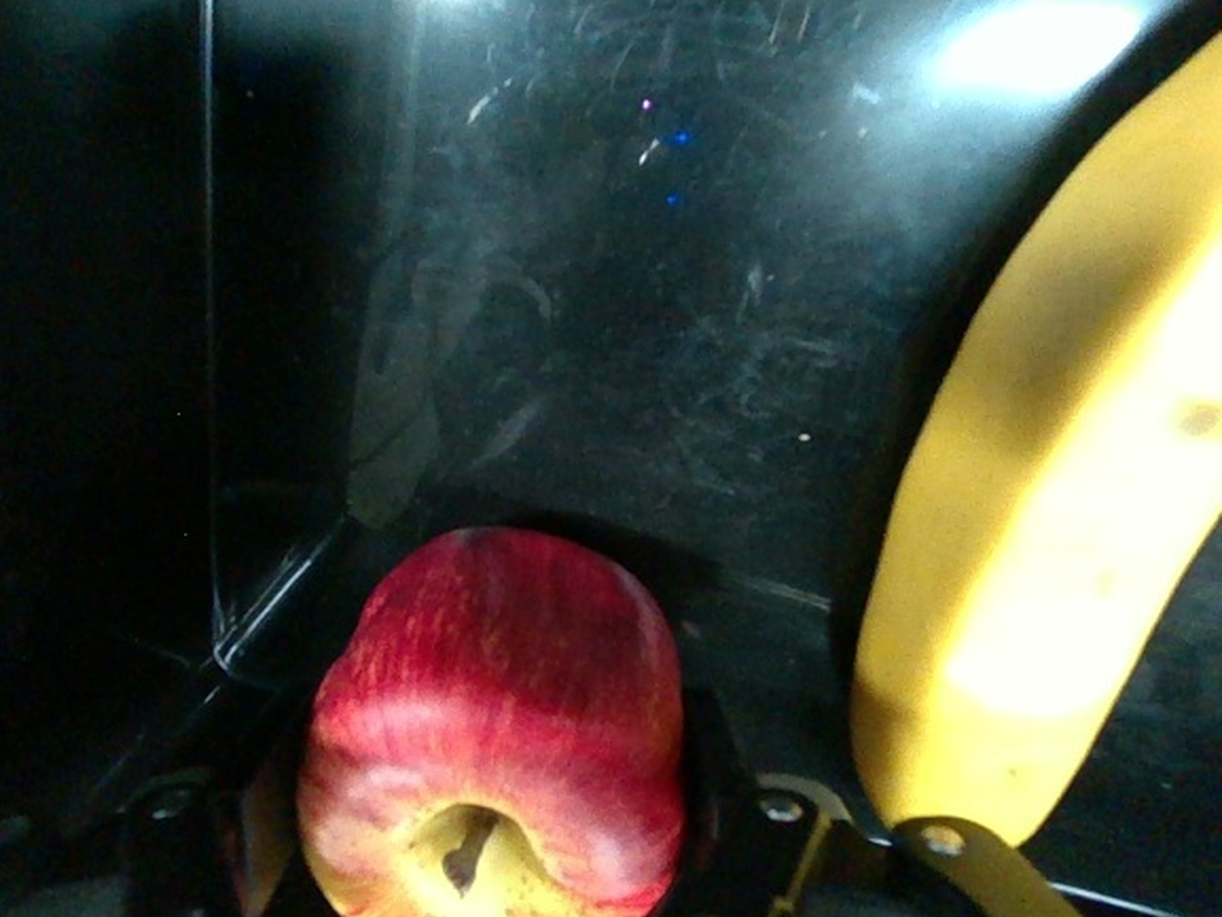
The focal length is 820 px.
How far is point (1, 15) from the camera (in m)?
0.110
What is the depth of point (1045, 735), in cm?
13.1
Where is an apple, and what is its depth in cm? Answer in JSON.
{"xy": [490, 776], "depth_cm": 12.1}
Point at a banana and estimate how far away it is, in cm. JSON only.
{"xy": [1059, 496], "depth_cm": 11.4}
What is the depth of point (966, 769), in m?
0.135
